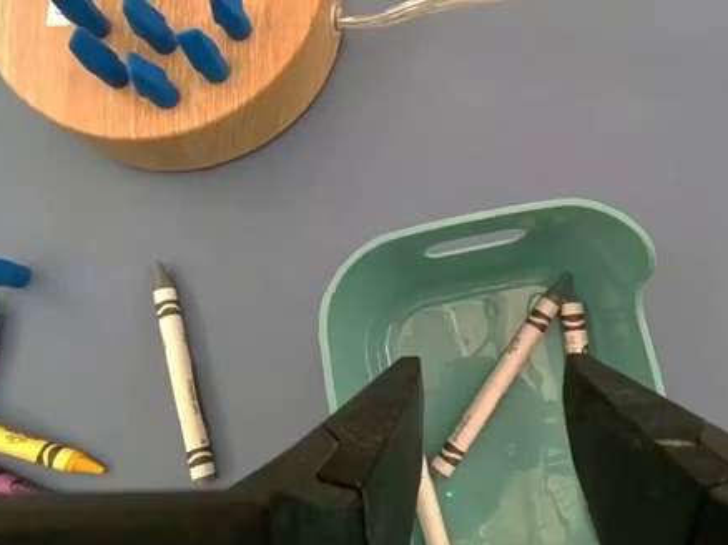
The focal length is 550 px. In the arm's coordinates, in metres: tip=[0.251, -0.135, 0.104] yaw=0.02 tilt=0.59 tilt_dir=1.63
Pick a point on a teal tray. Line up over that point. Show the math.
Teal tray: at (537, 436)
Spot straight below the gripper: (475, 406)
Gap right in the picture ~ 0.025 m
Gap up in the picture ~ -0.011 m
Picture right, in the arm's axes = (cos(yaw), sin(yaw)) = (cos(0.02), sin(0.02)) = (1.000, 0.020)
Picture up, in the arm's axes = (-sin(yaw), cos(yaw)) = (-0.020, 1.000)
Move = gap right * picture right + gap up * picture up = 0.025 * (1.000, 0.020) + (-0.011) * (-0.020, 1.000) = (0.025, -0.010) m
Target = tip + move = (0.251, -0.135) + (0.025, -0.010) = (0.276, -0.145) m
Distance to move = sqrt(0.025**2 + (-0.010)**2) = 0.027 m
Lined up before moving (within 0.02 m)? 0.027 >= 0.02, so no
